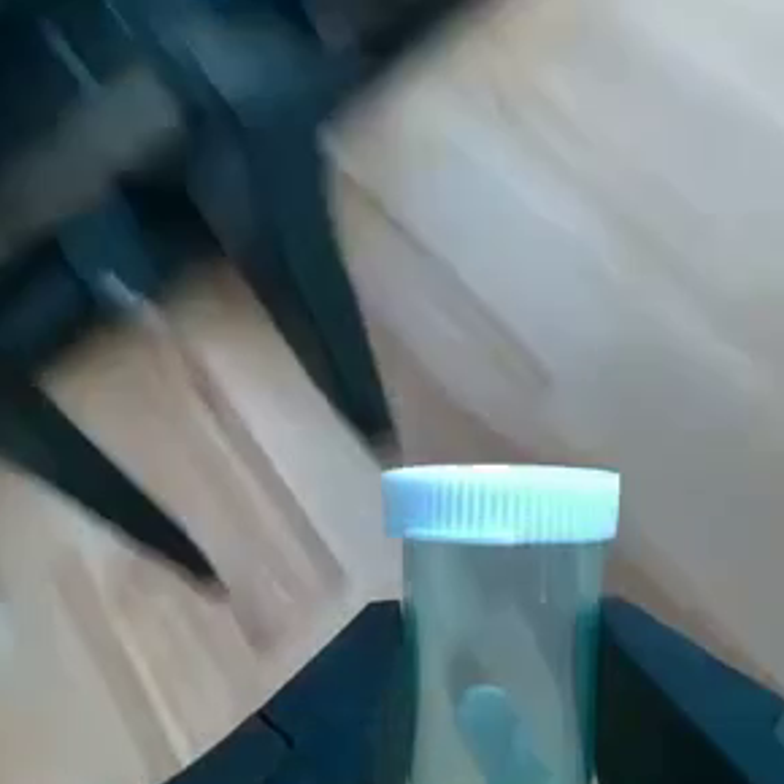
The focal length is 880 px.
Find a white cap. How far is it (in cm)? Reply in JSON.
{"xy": [477, 501], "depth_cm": 9.4}
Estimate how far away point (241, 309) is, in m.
0.370
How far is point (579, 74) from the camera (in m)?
0.350
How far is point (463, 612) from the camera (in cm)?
9.5
